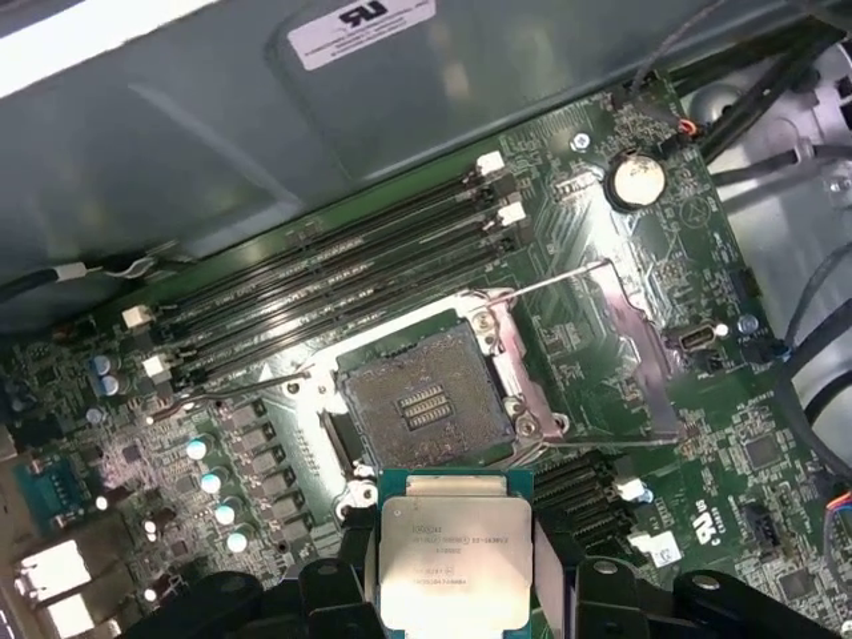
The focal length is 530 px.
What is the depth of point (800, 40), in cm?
21.7
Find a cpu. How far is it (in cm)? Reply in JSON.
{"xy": [455, 561], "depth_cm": 14.4}
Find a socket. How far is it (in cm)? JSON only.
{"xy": [422, 401], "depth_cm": 21.6}
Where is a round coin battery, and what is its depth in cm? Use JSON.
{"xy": [635, 177], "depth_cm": 20.9}
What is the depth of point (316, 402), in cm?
21.7
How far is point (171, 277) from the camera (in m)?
0.218
